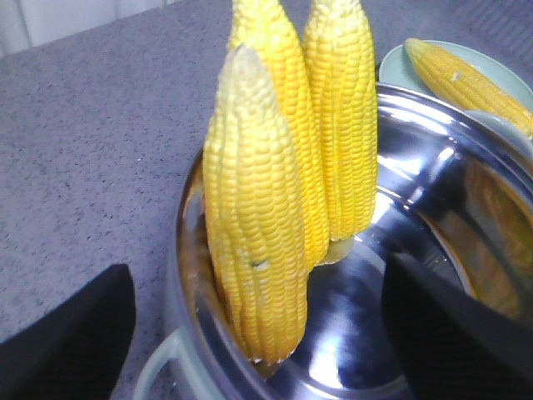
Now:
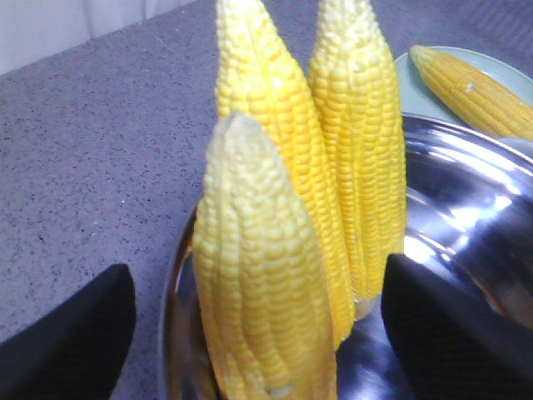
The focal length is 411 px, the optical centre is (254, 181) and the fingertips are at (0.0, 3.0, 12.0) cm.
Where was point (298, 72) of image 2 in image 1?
[293, 32]
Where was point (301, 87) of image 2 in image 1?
[294, 44]
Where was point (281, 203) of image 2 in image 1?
[269, 115]
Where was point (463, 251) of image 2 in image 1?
[417, 199]
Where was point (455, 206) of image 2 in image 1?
[415, 165]
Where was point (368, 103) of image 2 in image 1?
[347, 63]
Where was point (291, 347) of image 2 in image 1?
[270, 227]
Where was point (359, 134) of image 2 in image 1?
[339, 89]
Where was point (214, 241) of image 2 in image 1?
[219, 141]
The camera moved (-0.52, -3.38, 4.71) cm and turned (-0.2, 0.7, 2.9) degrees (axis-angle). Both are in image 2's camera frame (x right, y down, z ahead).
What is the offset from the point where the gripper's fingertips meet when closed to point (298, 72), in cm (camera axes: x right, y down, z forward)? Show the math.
Same point in image 1: (293, 32)
Lens distortion: small
Without the rotation = (293, 32) rotated by (0.2, -0.7, -2.9) degrees = (280, 29)
Shift in y = 29 - 72 = -43 px
Pixels from centre = 29 - 181 = -152 px
Depth = (focal length × move down - pixels from centre × move ahead) / shift = (411 × (-3.38) - (-152) × 4.71) / (-43) = (-1389.18 - (-715.92)) / (-43) = -673.26 / (-43) = 15.7 cm
Right of the camera = (x - centre x) × depth / focal length = (298 - 254) × 15.7 / 411 = 1.7 cm
Down from the camera = (y - centre y) × depth / focal length = (72 - 181) × 15.7 / 411 = -4.2 cm
From the fingertips = (right, down, depth) - fingertips = (1.7, -4.2, 15.7) - (0.0, 3.0, 12.0) = (1.7, -7.2, 3.7) cm
Would the fingertips close on that exact spot? no
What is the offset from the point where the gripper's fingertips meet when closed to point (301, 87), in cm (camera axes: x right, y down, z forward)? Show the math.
Same point in image 1: (294, 44)
Lens distortion: small
Without the rotation = (294, 44) rotated by (0.2, -0.7, -2.9) degrees = (282, 41)
Shift in y = 41 - 87 = -46 px
Pixels from centre = 41 - 181 = -140 px
Depth = (focal length × move down - pixels from centre × move ahead) / shift = (411 × (-3.38) - (-140) × 4.71) / (-46) = (-1389.18 - (-659.4)) / (-46) = -729.78 / (-46) = 15.9 cm
Right of the camera = (x - centre x) × depth / focal length = (301 - 254) × 15.9 / 411 = 1.8 cm
Down from the camera = (y - centre y) × depth / focal length = (87 - 181) × 15.9 / 411 = -3.6 cm
From the fingertips = (right, down, depth) - fingertips = (1.8, -3.6, 15.9) - (0.0, 3.0, 12.0) = (1.8, -6.6, 3.9) cm
Would the fingertips close on that exact spot? no
